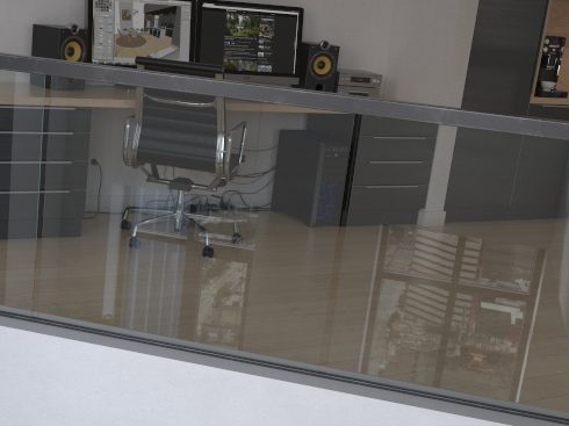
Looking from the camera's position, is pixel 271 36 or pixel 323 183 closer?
pixel 323 183

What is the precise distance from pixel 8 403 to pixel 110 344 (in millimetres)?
447

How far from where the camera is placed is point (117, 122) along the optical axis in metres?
3.31

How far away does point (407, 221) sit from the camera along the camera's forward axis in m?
3.19

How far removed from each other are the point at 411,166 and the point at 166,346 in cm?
100

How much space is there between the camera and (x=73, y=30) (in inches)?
217

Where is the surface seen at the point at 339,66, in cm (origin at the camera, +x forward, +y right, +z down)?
(689, 35, -95)

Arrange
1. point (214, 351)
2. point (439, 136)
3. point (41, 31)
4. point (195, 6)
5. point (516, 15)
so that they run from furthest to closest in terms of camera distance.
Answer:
point (516, 15) → point (195, 6) → point (41, 31) → point (214, 351) → point (439, 136)

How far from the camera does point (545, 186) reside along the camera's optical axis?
10.2 ft

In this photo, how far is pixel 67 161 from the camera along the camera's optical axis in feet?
11.0

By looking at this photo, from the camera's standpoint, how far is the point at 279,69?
6409mm

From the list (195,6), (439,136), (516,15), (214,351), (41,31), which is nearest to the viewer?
(439,136)

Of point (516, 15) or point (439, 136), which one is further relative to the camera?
point (516, 15)

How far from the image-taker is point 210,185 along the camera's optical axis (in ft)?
10.8

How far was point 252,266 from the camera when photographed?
3.31m

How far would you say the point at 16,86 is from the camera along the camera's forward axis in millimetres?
3354

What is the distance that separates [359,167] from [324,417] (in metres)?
0.79

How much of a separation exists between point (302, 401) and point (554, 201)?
967mm

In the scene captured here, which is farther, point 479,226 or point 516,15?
point 516,15

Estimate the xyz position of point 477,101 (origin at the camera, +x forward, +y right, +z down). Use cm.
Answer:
(682, 122, -70)

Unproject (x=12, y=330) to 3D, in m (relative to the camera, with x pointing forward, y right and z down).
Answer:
(3.41, -0.92, 0.40)

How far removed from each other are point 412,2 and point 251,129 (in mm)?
3916

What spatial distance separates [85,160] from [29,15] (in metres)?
2.56
